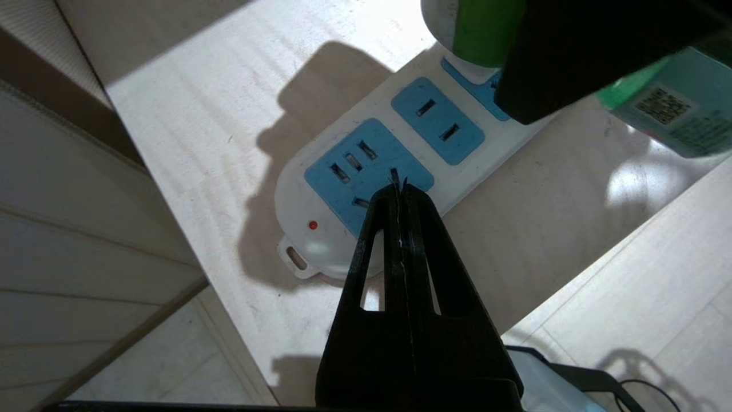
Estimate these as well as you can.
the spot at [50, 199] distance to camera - 43 cm
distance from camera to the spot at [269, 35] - 19 cm
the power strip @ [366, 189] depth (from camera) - 14 cm
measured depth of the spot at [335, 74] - 18 cm
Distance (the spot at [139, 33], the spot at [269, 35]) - 7 cm
